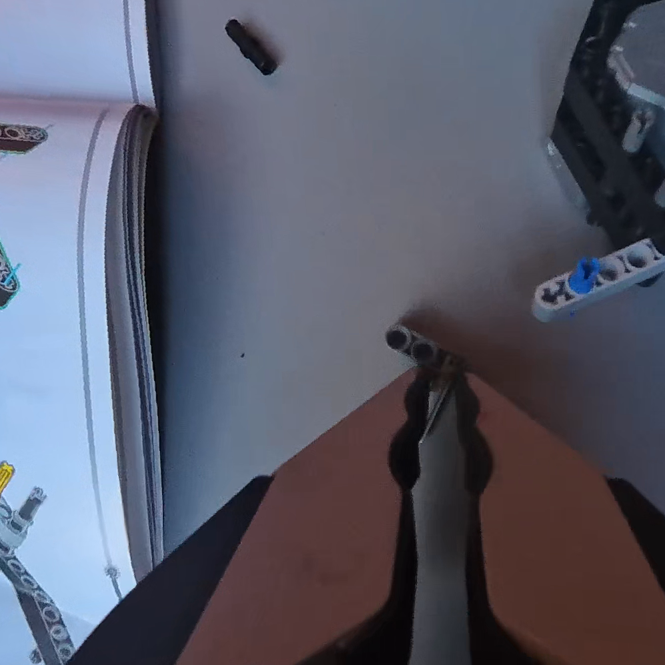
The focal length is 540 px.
In camera coordinates, pixel column 526, row 49 has a depth of 17.4 centimetres.
In camera coordinates, pixel column 403, row 573 has a depth of 7.4 centimetres.
In camera coordinates, pixel column 246, row 51 has a depth of 17.8 centimetres.
In camera coordinates, pixel column 645, row 76 has a depth of 13.2 centimetres.
In camera coordinates, pixel column 431, row 214 has a depth of 16.4 centimetres.
In camera coordinates, pixel column 582, row 243 has a depth of 15.7 centimetres.
distance from pixel column 645, row 76 to pixel column 431, row 214 is roughly 6.4 centimetres
